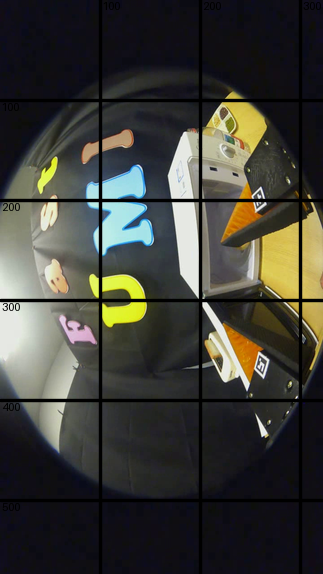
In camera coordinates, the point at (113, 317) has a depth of 29.3 inches.
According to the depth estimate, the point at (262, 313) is 9.4 inches from the camera.
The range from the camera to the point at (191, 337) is 32.1 inches.
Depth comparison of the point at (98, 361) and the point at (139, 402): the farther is the point at (98, 361).
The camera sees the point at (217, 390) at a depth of 26.9 inches.
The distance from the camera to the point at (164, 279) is 26.7 inches.
